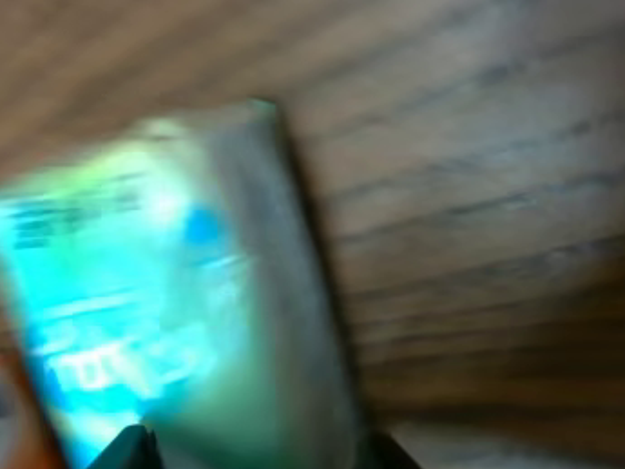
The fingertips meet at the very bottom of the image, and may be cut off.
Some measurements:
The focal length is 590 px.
Prompt: How far is the green packet at 144,243 beyond where the jaws currently end, along the gripper axis in mm? A rough figure will do. Spell it out.
Response: Six millimetres

Prompt: Would the gripper have to move left or right to meet the green packet at 144,243?
Response: Left

Prompt: Is moving up or moving down in the wrist cam view what aims the gripper at the green packet at 144,243?
Response: Up

